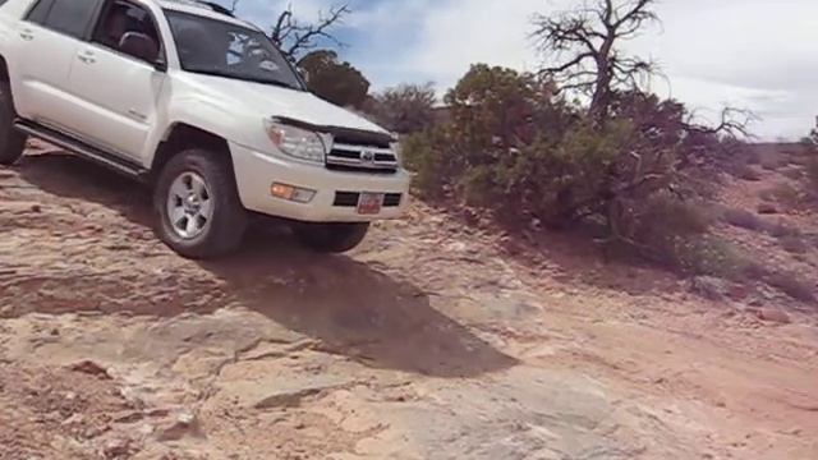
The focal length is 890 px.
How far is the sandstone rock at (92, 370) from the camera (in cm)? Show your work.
Edge pixels: (69, 366), (112, 378)
Actual size ≈ 26.6 cm
Size in the image = √((112 - 69)² + (378 - 366)²) = 45 px
Distance = focal length · actual size / size in the image = 890 · 26.6 / 45 = 526.1 cm
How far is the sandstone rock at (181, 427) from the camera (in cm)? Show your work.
Edge pixels: (157, 435), (199, 422)
Actual size ≈ 23.6 cm
Size in the image = √((199 - 157)² + (435 - 422)²) = 44 px
Distance = focal length · actual size / size in the image = 890 · 23.6 / 44 = 477.4 cm
